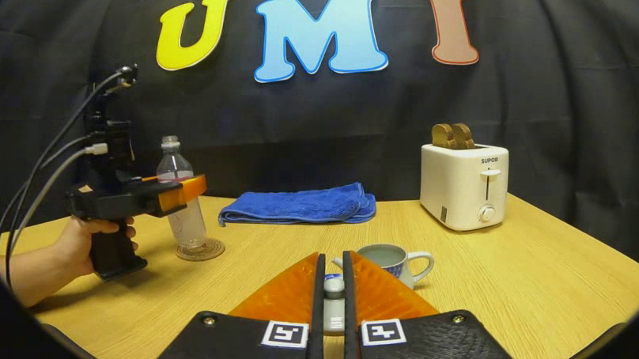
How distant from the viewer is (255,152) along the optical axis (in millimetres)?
650

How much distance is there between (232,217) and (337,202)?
0.24 metres

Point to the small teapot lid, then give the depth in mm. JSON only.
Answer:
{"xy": [334, 305], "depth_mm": 100}

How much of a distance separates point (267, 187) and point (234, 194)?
10.9cm

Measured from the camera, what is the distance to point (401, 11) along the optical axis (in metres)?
0.50

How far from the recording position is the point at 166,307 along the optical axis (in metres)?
0.24

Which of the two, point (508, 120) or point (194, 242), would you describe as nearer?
point (194, 242)

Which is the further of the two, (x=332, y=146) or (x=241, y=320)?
(x=332, y=146)

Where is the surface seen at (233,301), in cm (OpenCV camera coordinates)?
(-10.9, 18.0, 27.6)

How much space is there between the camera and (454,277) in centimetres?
28.1

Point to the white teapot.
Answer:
(392, 262)

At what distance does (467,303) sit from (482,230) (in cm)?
21.9

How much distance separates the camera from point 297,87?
1.932 feet

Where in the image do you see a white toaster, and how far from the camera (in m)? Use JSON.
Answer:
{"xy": [465, 185], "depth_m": 0.372}

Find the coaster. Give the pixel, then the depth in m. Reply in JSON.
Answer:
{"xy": [203, 251], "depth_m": 0.396}

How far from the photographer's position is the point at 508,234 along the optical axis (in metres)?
0.35

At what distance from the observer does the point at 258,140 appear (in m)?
0.64

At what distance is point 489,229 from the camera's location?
0.39 m

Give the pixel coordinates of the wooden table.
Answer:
(536, 281)

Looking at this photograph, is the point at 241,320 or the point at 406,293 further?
the point at 406,293

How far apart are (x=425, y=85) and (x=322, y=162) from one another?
344 millimetres

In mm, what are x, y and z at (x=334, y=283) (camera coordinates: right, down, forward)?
(7, 57, 113)

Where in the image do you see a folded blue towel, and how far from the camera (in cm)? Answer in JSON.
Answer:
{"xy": [298, 205], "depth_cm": 56.1}
